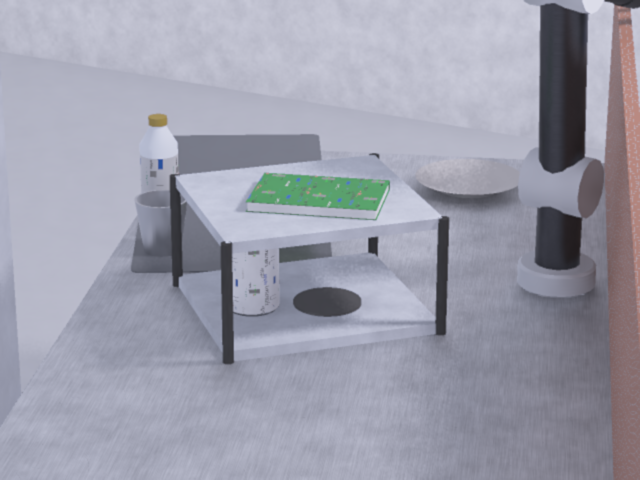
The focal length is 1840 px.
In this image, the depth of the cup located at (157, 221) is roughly 2.73 m.
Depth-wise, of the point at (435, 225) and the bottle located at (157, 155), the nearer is the point at (435, 225).
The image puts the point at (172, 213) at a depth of 2.61 m.
